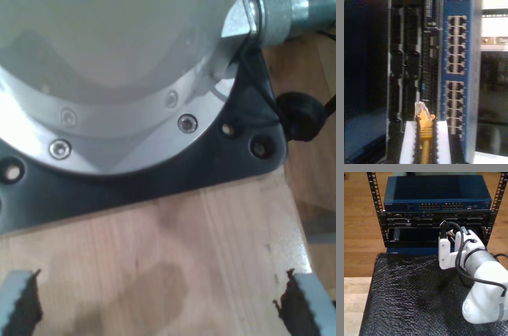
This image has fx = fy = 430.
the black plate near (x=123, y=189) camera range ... 18.3 cm
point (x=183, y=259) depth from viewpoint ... 18.6 cm
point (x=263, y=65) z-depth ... 19.9 cm
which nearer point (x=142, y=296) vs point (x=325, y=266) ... Point (x=142, y=296)
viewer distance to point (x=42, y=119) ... 16.8 cm
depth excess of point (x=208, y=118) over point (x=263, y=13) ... 2.4 cm
